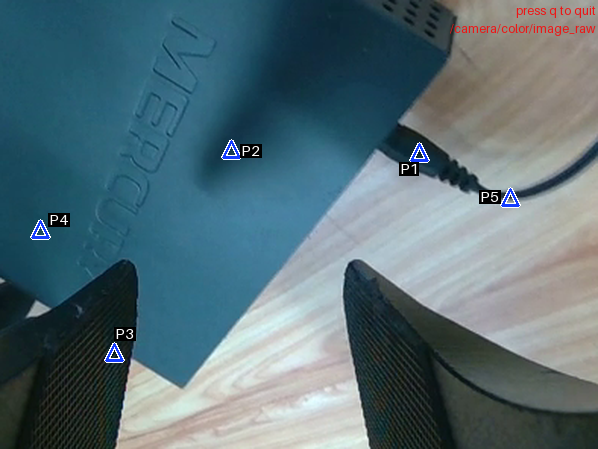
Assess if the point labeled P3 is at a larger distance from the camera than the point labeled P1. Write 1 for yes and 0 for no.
0
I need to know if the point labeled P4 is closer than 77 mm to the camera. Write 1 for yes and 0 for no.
0
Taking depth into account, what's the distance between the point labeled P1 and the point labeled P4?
120 mm.
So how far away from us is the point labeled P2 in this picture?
143 mm.
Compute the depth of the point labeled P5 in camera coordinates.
162 mm.
